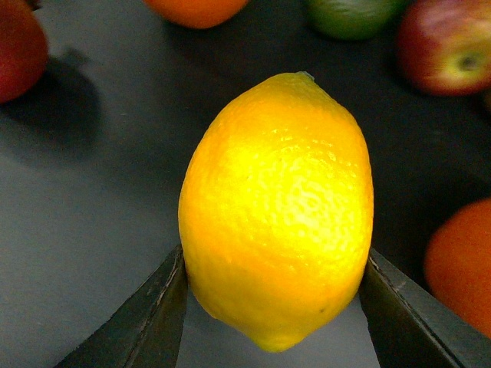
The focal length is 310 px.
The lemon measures 2.2in across.
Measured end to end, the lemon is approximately 3.3in.
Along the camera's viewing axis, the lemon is 2.9in out.
